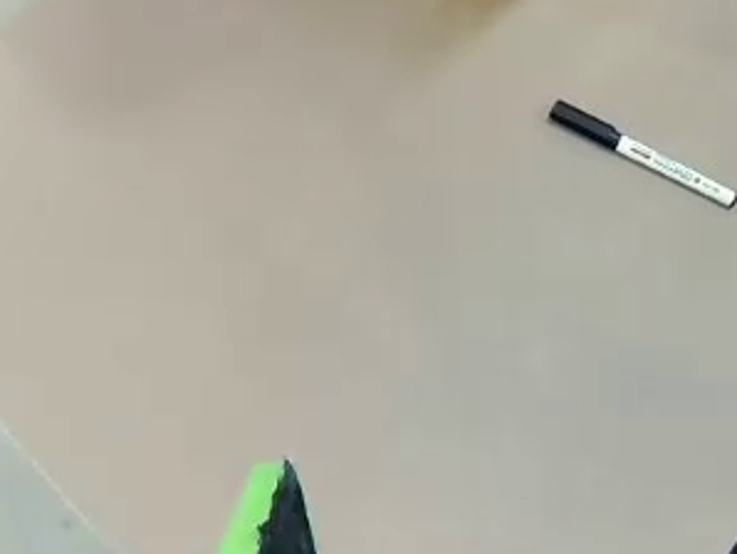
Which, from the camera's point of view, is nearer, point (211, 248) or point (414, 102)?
point (211, 248)

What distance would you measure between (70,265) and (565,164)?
32.0 centimetres

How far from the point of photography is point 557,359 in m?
0.513

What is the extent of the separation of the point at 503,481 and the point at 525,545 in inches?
1.50

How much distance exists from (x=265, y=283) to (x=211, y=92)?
143mm

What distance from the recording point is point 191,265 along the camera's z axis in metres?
0.535

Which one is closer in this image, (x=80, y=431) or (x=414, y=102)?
(x=80, y=431)

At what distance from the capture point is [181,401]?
50.3 cm

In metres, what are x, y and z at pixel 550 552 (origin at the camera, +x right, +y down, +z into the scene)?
(0.095, 0.152, 0.469)

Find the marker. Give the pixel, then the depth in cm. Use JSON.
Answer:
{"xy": [641, 154], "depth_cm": 56.3}

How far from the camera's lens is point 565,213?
21.70 inches

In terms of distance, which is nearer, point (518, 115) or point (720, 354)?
point (720, 354)

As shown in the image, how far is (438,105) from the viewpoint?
0.581 meters

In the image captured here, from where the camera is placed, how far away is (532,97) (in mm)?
585

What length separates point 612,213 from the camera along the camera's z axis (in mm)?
551

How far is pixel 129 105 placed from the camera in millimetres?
582

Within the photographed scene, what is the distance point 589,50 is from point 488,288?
0.651ft

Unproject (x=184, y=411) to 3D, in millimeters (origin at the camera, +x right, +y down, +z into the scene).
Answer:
(-105, 77, 501)
